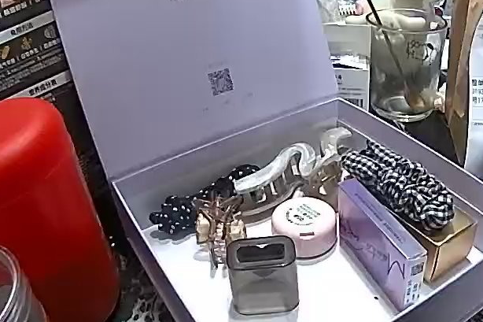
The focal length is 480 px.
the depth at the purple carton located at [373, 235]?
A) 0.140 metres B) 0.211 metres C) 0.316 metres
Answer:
C
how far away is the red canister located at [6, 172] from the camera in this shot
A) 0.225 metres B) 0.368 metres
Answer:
A
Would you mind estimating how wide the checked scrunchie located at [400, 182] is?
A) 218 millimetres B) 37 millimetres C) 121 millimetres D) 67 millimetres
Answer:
B
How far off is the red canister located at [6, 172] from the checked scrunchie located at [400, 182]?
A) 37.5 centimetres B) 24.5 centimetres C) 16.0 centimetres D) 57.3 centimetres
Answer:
B
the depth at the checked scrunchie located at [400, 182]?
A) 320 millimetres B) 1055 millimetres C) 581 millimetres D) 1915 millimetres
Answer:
A
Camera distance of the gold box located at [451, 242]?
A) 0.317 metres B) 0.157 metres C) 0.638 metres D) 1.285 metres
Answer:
A
